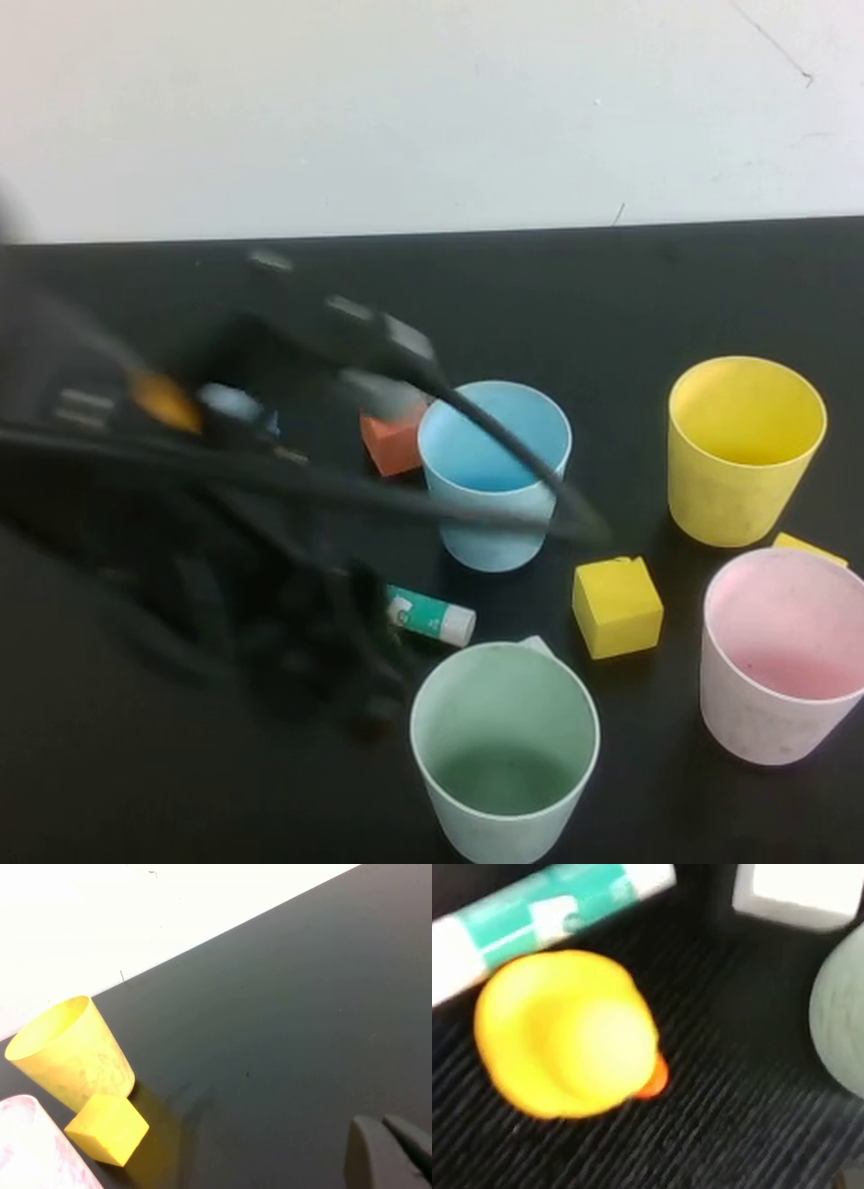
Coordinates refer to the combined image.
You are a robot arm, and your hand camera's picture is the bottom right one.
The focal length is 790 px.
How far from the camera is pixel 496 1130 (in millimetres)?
242

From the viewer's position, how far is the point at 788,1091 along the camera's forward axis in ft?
0.829

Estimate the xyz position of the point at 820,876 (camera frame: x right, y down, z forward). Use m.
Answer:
(0.050, -0.043, 0.228)

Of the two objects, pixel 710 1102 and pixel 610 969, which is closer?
pixel 610 969

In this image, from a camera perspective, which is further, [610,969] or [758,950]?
[758,950]

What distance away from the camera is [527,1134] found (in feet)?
0.796

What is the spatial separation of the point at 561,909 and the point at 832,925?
0.081 m

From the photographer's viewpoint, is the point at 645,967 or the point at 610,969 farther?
the point at 645,967

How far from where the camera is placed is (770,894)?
8.97 inches

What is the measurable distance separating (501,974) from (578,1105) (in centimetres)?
4.2

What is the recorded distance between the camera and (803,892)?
229 millimetres

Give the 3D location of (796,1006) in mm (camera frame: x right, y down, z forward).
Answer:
(48, -7, 254)

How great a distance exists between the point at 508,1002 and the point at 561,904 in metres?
0.032

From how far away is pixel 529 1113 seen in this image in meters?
0.243

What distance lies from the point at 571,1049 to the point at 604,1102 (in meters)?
0.018

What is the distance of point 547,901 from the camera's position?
230 mm

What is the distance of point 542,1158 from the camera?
0.243m
